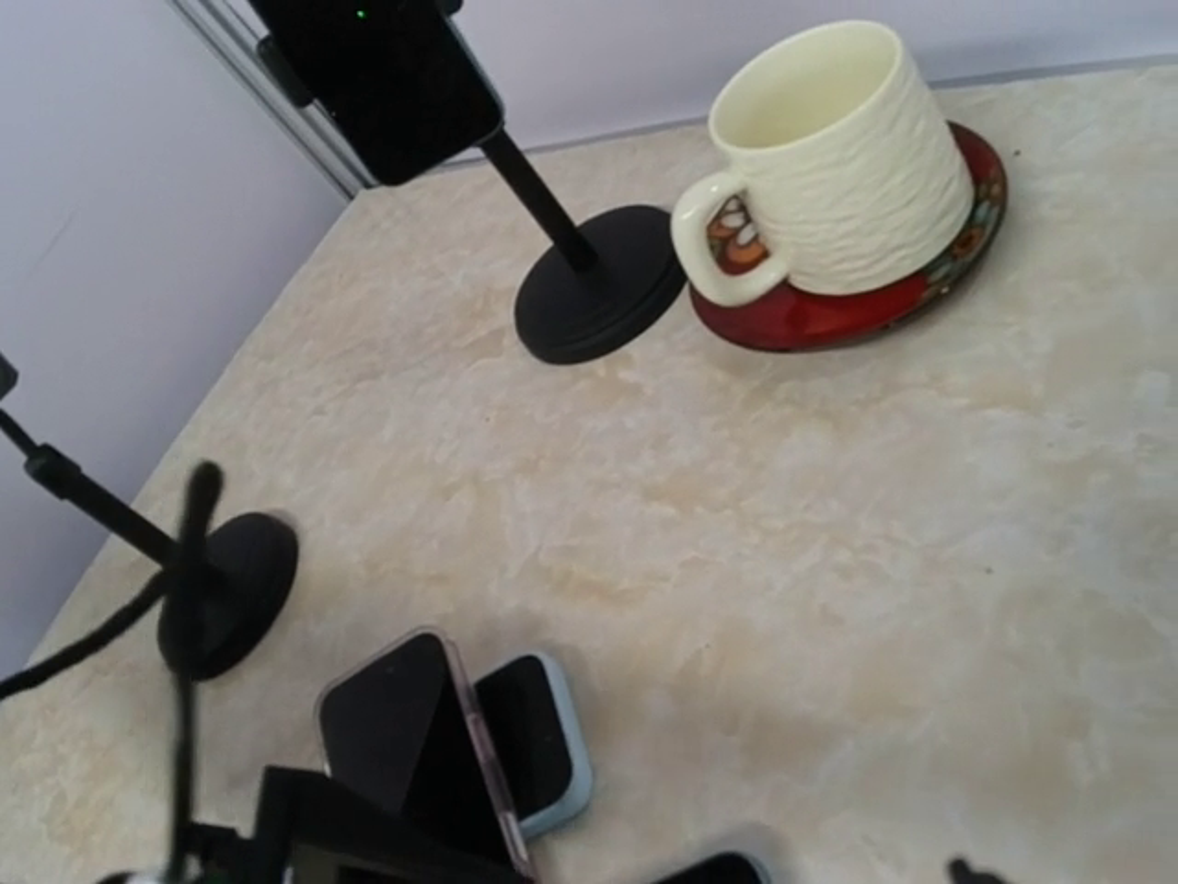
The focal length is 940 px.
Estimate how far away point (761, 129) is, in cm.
41.7
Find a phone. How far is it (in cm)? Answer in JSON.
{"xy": [407, 744], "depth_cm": 35.9}
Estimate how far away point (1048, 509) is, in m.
0.307
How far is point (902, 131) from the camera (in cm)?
35.6
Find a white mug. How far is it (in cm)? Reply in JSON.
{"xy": [849, 174], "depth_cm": 36.0}
